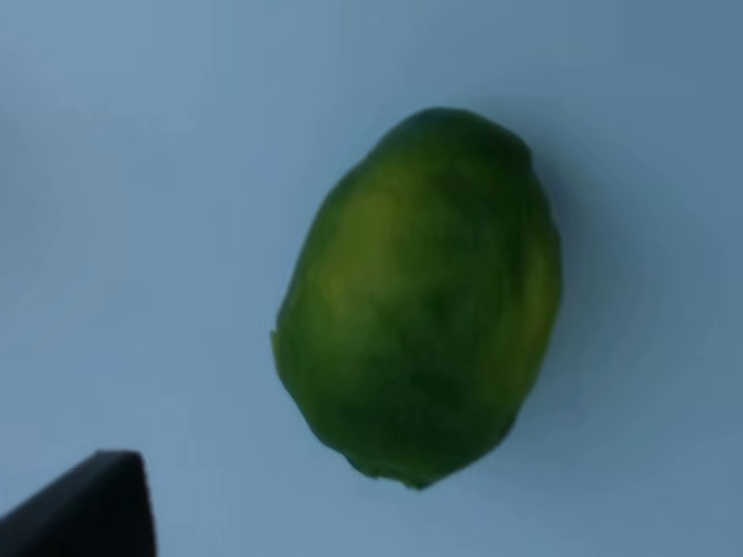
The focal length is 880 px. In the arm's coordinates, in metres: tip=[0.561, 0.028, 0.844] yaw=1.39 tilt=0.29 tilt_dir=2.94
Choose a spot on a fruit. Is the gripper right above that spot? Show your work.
Fruit: at (418, 309)
Spot straight below the gripper: (484, 379)
Error right in the picture: about -0.013 m
Error up in the picture: about 0.015 m
Picture right, in the arm's axes = (cos(yaw), sin(yaw)) = (cos(1.39), sin(1.39)) = (0.180, 0.984)
Picture up, in the arm's axes = (-sin(yaw), cos(yaw)) = (-0.984, 0.180)
Move = error right * picture right + error up * picture up = -0.013 * (0.180, 0.984) + 0.015 * (-0.984, 0.180) = (-0.017, -0.010) m
Target = tip + move = (0.561, 0.028) + (-0.017, -0.010) = (0.544, 0.018) m
Length of the move = sqrt((-0.017)^2 + (-0.010)^2) = 0.01972 m
Lined up (within 0.02 m)? 0.01972 < 0.02, so yes
